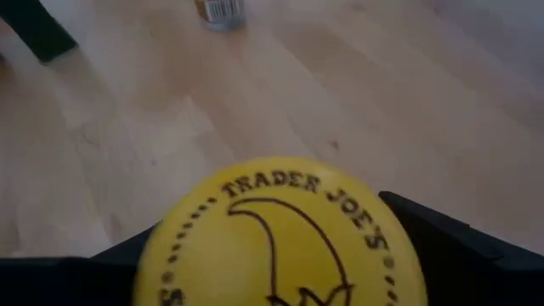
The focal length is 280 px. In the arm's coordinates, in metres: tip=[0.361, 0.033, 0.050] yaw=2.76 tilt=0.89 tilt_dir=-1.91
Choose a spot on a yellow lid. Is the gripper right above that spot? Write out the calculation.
Yellow lid: at (280, 236)
Going straight down, the gripper lands at: (298, 234)
Offset right in the image ≈ -0.007 m
Offset up in the image ≈ -0.026 m
Image right, in the arm's axes = (cos(yaw), sin(yaw)) = (cos(2.76), sin(2.76)) = (-0.928, 0.372)
Image up, in the arm's axes = (-sin(yaw), cos(yaw)) = (-0.372, -0.928)
Move = offset right × image right + offset up × image up = -0.007 × (-0.928, 0.372) + (-0.026) × (-0.372, -0.928) = (0.016, 0.022) m
Goal = tip + move = (0.361, 0.033) + (0.016, 0.022) = (0.377, 0.055) m
Distance to move = √(0.016² + 0.022²) = 0.027 m
Lined up (within 0.02 m)? 0.027 ≥ 0.02, so no
